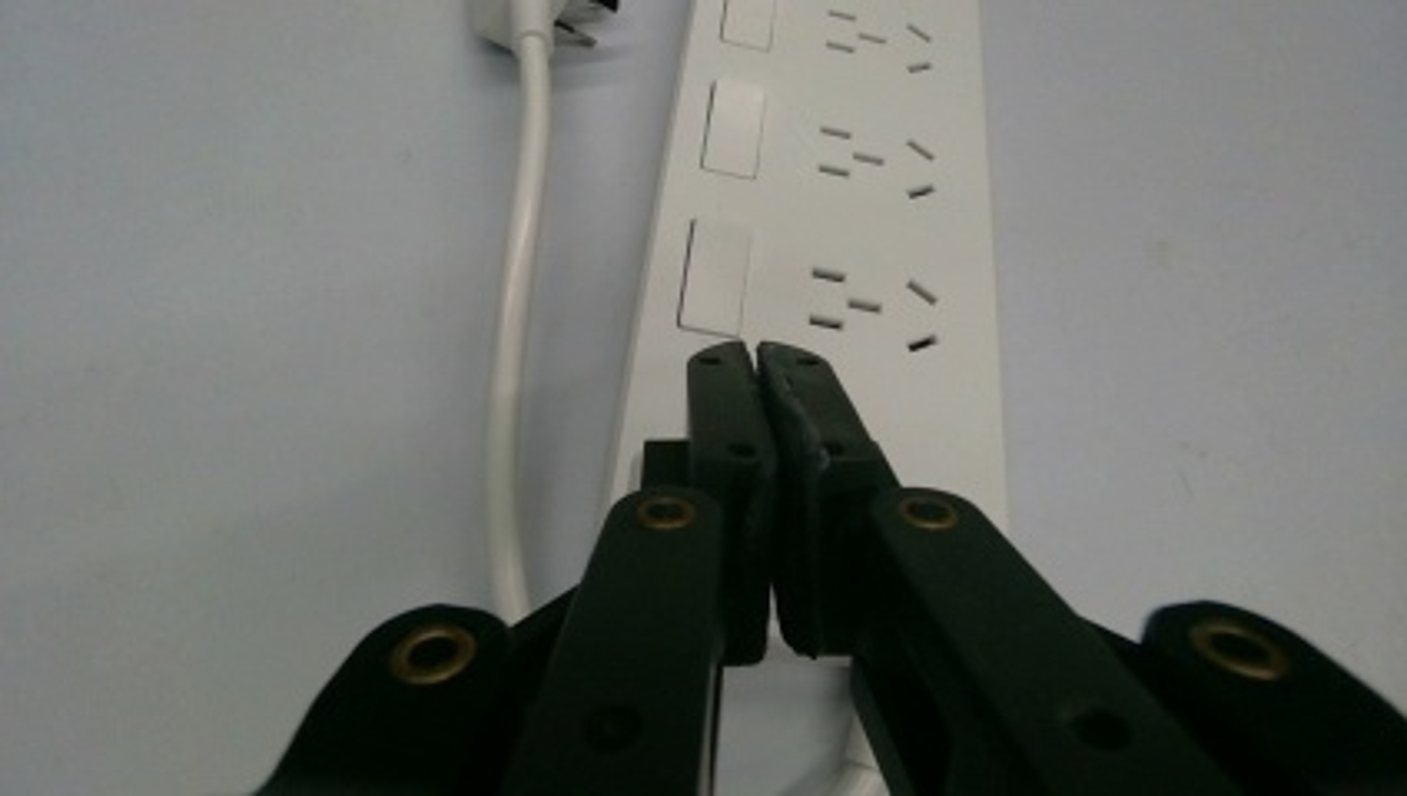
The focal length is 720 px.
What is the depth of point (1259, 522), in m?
0.193
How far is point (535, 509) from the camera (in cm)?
16.2
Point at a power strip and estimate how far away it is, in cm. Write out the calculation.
Location: (864, 213)
Opposite edges: (651, 242), (989, 260)
Size in pixels = sqrt((989 - 651)^2 + (260 - 242)^2) = 338 px
True size: about 8.5 cm
Distance from the camera = focal length * true size / size in pixels = 720 * 8.5 / 338 = 18.1 cm
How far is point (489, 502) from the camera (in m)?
0.144
